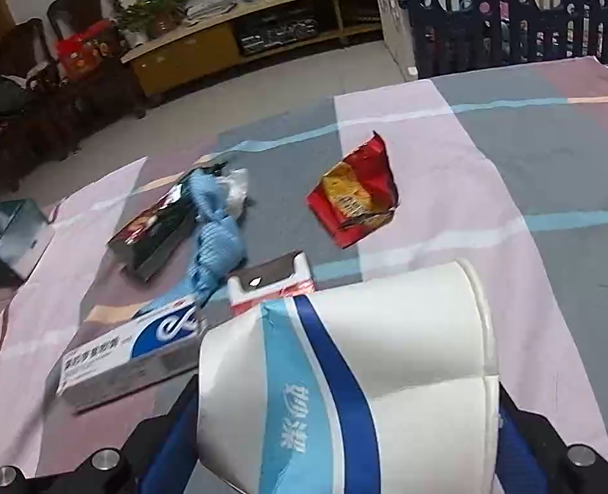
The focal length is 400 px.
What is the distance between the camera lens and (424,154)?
362 mm

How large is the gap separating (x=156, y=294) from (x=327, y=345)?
26.2cm

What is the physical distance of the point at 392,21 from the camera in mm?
1478

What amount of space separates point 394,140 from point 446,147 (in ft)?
0.180

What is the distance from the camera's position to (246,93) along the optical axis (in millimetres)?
1924

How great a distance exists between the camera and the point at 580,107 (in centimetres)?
36.1

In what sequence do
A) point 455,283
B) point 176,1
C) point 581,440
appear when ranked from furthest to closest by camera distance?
point 176,1 → point 581,440 → point 455,283

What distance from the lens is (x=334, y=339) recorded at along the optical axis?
0.343ft

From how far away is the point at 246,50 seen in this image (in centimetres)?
203.5

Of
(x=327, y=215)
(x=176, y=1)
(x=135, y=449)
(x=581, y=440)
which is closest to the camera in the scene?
(x=135, y=449)

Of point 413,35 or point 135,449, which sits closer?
point 135,449

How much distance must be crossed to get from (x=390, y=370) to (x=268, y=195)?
0.979ft

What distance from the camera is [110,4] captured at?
2072mm

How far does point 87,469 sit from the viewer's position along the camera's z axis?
64 mm

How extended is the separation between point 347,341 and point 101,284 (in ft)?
1.093

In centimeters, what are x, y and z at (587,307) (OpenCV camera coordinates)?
(18.2, 3.7, 20.6)

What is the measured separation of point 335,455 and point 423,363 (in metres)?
0.033

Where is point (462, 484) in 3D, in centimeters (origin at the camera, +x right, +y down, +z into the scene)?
(3.7, 5.7, 7.7)

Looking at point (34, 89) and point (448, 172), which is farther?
point (34, 89)

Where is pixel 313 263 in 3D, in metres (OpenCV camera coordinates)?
(0.007, 0.012, 0.302)

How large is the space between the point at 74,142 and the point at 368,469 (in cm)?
277.0

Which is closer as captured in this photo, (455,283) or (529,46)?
(455,283)

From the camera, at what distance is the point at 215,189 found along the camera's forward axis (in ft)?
1.058
